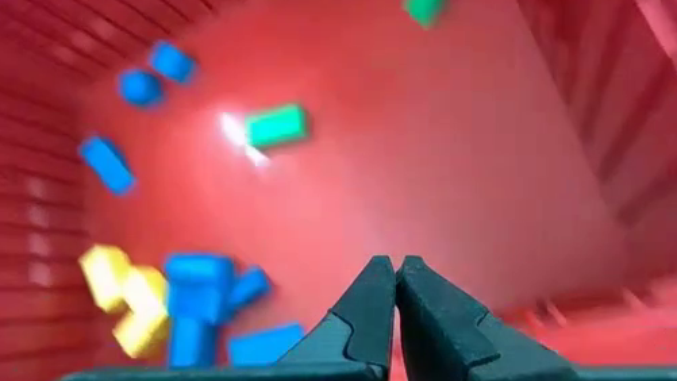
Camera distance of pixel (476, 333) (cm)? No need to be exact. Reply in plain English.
Pixel (476, 333) lies at roughly 7 cm from the camera.
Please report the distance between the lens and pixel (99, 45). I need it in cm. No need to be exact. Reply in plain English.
Pixel (99, 45) has a depth from the camera of 39 cm.
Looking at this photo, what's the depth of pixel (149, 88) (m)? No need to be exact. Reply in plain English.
Along the camera's viewing axis, pixel (149, 88) is 0.38 m out.
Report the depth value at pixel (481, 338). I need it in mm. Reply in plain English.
Relative to the camera, pixel (481, 338) sits at a depth of 64 mm.
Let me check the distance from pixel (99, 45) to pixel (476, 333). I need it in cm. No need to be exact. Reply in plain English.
In the real scene, pixel (99, 45) and pixel (476, 333) are separated by 42 cm, point to point.
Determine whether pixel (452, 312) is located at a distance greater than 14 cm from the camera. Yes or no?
no
